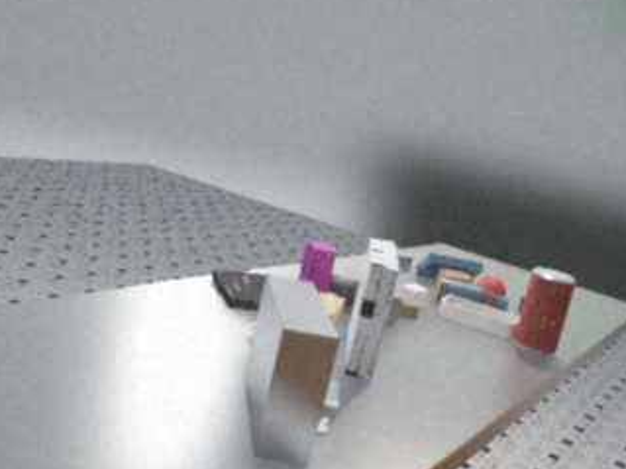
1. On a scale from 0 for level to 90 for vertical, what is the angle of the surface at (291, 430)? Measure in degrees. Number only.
90
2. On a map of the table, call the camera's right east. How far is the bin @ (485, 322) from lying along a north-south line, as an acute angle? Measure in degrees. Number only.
67
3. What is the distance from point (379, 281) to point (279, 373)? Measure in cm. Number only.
27.2
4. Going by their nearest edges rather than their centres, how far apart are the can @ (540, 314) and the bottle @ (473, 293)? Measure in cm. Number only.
10.9
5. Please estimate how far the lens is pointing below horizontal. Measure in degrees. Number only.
10
